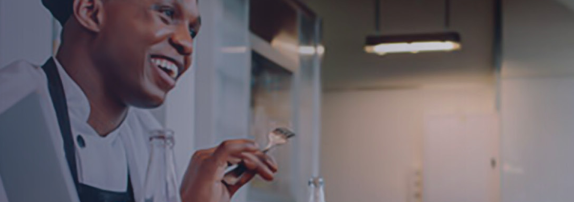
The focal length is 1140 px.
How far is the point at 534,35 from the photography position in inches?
301

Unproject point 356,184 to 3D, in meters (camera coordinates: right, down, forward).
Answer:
(0.50, 0.61, 8.26)

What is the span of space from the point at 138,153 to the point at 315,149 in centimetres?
405

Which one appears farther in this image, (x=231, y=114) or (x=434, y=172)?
(x=434, y=172)

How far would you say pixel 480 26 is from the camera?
8.03 metres

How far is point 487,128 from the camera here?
25.9ft

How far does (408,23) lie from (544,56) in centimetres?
110

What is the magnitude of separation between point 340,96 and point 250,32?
3.13m

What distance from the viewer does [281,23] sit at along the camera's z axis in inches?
229

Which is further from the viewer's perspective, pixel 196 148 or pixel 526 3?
pixel 526 3

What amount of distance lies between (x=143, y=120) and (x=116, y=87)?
4.5 inches

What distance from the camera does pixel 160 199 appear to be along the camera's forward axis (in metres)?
1.37

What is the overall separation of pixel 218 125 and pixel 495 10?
397 cm

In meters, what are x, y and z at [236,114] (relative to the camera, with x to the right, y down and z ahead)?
(-0.21, 0.06, 4.79)

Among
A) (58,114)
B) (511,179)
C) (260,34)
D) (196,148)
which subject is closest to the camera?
(58,114)

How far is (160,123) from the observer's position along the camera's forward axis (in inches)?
91.2

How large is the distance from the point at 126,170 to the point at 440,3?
6259 mm

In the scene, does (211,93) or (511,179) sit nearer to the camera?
(211,93)

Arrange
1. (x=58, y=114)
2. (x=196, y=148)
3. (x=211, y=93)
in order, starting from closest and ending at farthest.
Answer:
(x=58, y=114) → (x=196, y=148) → (x=211, y=93)

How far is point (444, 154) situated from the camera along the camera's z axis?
26.2 feet

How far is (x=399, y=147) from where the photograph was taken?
8218mm

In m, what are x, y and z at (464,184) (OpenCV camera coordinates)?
(1.24, 0.59, 7.90)

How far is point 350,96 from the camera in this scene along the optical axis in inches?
329
